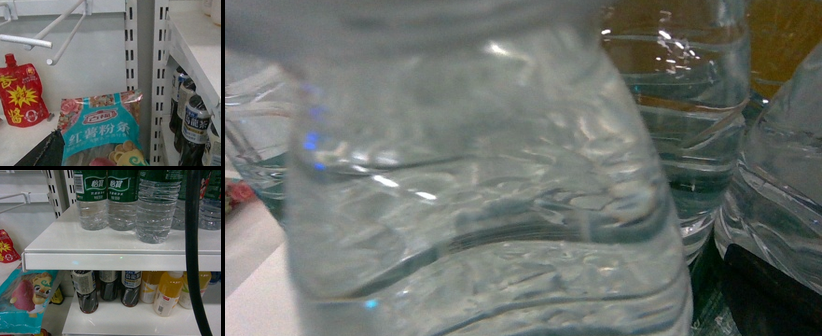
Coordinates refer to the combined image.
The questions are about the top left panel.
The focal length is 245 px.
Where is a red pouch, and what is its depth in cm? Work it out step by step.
Location: (19, 93)
Edges: (4, 55), (34, 125)
Size in the image = √((34 − 4)² + (125 − 55)²) = 76 px
True size ≈ 17.5 cm
Distance = focal length × true size ÷ size in the image = 245 × 17.5 ÷ 76 = 56.4 cm
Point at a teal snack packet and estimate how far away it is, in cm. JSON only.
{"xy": [111, 165], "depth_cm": 40.4}
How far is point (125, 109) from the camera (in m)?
0.55
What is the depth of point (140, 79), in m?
0.62
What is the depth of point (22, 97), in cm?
54.3
